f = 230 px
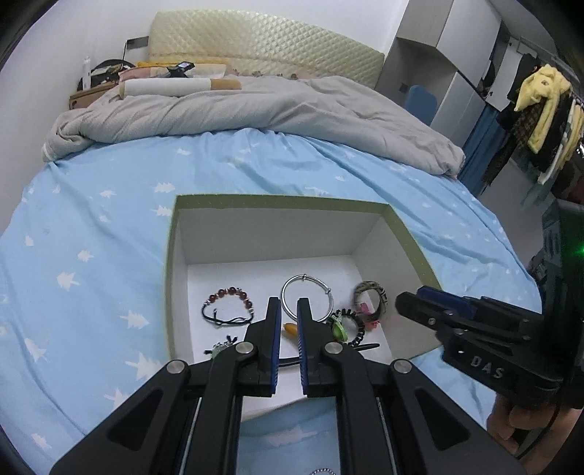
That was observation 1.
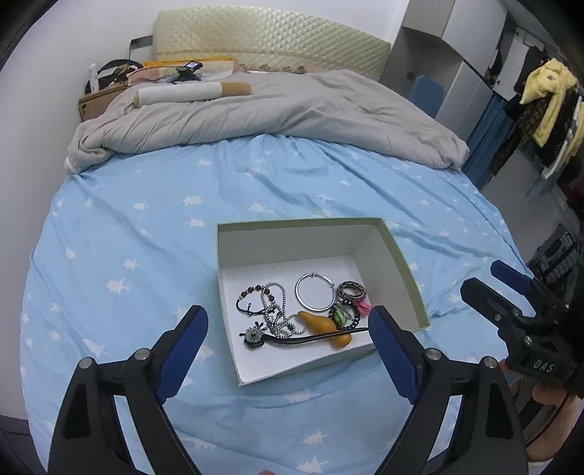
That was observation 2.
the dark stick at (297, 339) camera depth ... 11.3 inches
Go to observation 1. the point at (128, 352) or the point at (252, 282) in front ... the point at (128, 352)
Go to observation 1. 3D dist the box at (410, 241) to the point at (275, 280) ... 6.7 inches
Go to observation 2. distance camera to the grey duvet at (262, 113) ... 21.7 inches
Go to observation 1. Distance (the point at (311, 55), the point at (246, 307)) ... 68.4 inches
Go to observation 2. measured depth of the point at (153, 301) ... 11.3 inches
